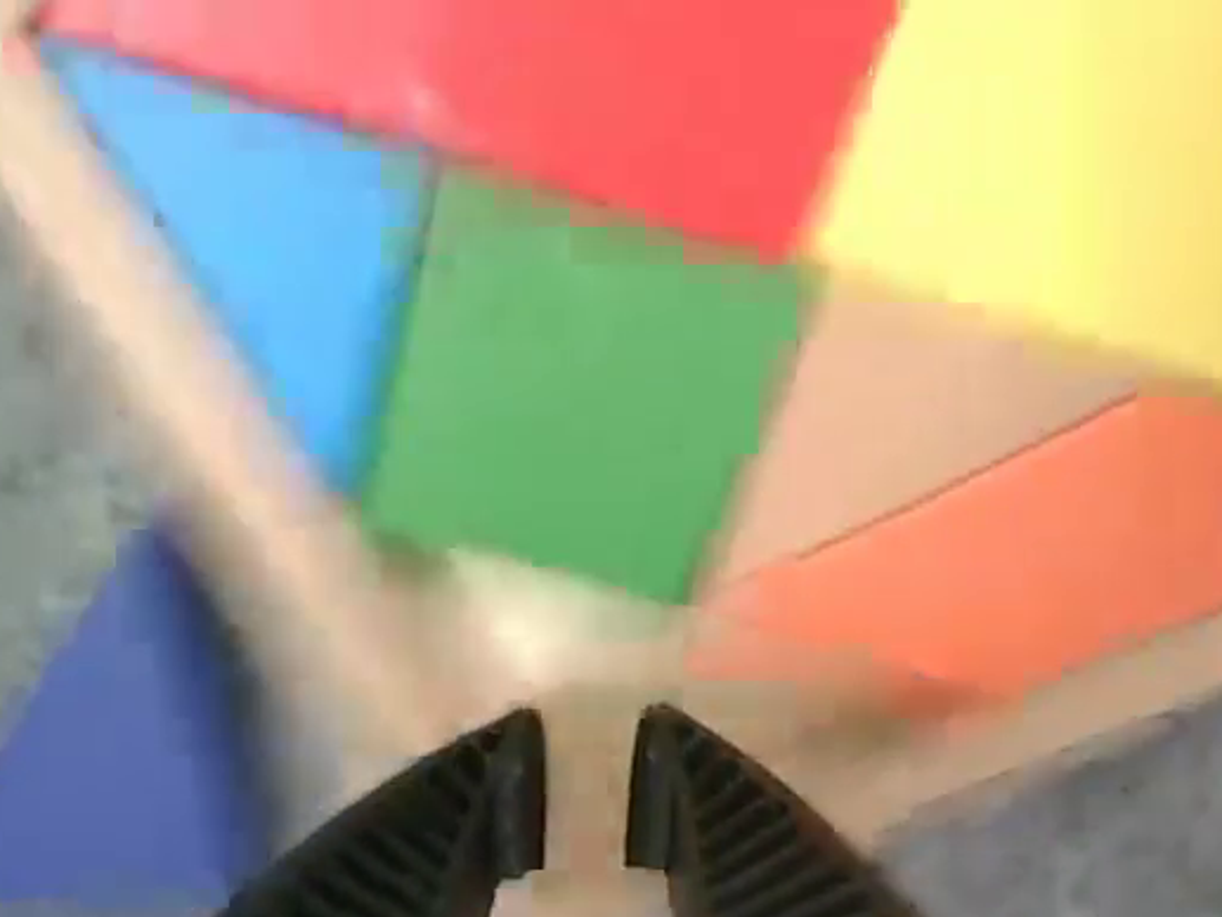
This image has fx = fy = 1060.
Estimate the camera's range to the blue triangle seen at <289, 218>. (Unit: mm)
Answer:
100 millimeters
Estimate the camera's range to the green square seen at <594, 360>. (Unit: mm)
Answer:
106 millimeters
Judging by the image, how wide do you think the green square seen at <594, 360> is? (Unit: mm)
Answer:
37 millimeters
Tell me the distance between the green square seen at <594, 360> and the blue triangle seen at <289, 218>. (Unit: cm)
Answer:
3.1 centimeters
